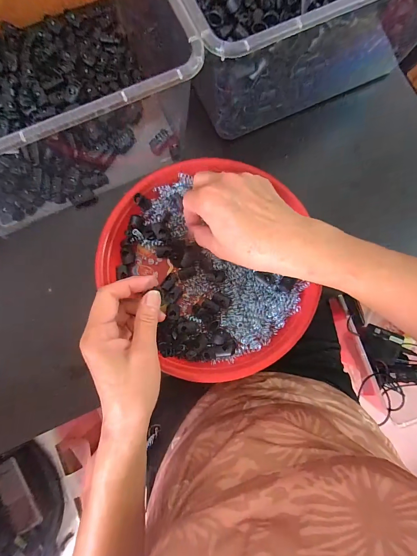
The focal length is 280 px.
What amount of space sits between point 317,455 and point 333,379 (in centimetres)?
27.3

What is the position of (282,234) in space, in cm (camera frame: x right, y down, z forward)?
(5.7, -3.3, 21.4)

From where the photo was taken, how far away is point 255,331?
11.96 inches

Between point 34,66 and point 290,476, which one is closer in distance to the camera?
point 290,476

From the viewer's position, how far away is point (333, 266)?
0.695 feet

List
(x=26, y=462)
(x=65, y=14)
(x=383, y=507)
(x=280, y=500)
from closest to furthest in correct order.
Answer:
(x=383, y=507), (x=280, y=500), (x=65, y=14), (x=26, y=462)

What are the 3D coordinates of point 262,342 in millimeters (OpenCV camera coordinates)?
(58, 69, 300)

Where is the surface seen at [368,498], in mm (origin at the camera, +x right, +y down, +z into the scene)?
(119, 163, 208)

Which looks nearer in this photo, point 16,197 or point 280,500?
point 280,500

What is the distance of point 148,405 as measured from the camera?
237 mm

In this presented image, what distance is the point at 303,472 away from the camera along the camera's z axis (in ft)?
0.817

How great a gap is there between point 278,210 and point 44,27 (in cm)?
41.0

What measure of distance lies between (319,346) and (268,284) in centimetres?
29.4

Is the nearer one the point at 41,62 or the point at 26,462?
the point at 41,62

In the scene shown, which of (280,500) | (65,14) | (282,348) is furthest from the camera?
(65,14)

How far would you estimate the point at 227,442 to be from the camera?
12.02 inches

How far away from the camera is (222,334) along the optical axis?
11.78 inches

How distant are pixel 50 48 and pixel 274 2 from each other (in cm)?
28.7

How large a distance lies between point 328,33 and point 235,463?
1.366ft

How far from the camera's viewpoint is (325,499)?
0.220 meters

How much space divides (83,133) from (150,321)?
24.8 cm

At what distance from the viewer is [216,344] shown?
0.973 feet

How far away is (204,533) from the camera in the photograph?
0.232m
